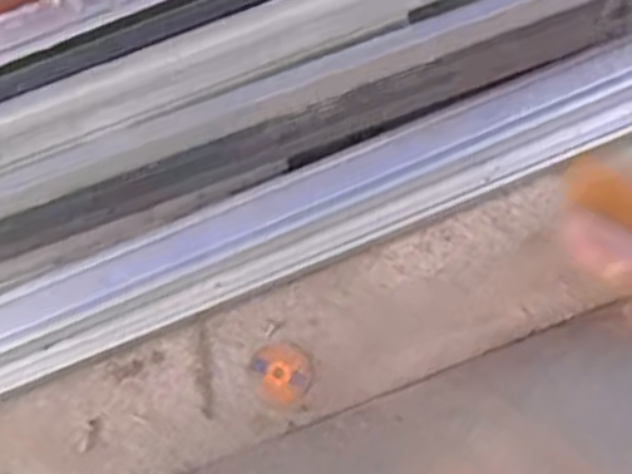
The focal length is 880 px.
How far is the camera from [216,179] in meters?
1.140

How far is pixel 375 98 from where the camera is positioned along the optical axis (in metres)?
1.121

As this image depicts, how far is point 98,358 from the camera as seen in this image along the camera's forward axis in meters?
1.176

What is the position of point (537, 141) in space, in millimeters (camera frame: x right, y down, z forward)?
(297, -129, 1169)

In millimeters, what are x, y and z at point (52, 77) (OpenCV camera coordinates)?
(-327, -198, 1096)

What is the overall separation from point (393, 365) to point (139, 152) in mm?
426

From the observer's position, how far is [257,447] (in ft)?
3.658

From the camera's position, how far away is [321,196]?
1.167 metres

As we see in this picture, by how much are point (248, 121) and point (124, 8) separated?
0.207 meters

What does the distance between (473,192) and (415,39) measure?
0.221 metres

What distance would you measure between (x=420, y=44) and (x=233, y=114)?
0.830 ft

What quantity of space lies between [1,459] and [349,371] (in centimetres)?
46.8

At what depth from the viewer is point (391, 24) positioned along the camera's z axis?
1.098 m

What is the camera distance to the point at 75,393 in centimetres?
117.2

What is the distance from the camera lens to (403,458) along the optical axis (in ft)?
3.656

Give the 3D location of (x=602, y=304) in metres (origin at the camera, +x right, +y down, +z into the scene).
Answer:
(0.378, 0.088, 1.146)

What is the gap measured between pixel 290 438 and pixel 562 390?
1.174ft

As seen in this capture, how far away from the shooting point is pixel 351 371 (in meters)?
1.147
